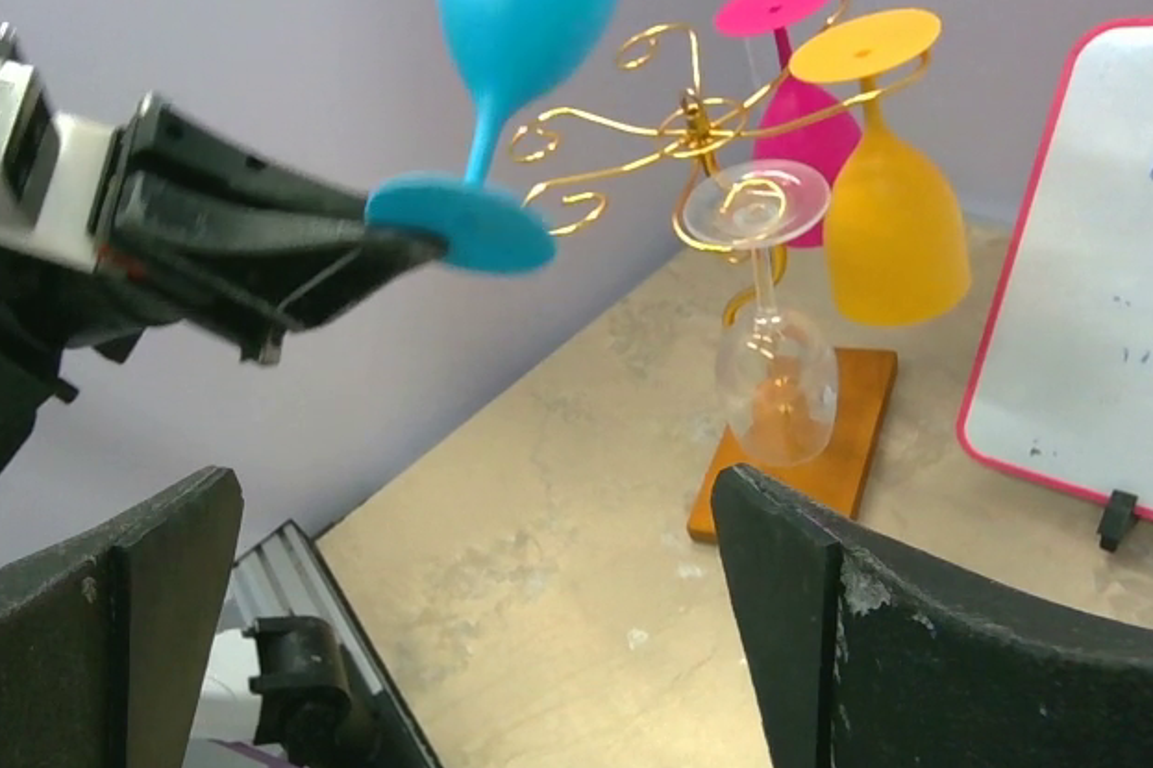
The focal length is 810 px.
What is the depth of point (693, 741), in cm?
55.8
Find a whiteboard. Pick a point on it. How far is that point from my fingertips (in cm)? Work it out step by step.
Where the fingertips would meet: pixel (474, 480), depth ≈ 15.0 cm
Whiteboard: pixel (1107, 398), depth ≈ 51.7 cm
Ahead = object depth − fingertip depth = 51.7 − 15.0 = 36.7 cm
Right of the fingertips ≈ 40.8 cm
Down from the fingertips ≈ -1.5 cm
Total distance = √(ahead² + right² + down²) = √(36.7² + 40.8² + (-1.5)²) = 54.9 cm
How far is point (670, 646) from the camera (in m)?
0.613
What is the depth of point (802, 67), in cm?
44.1
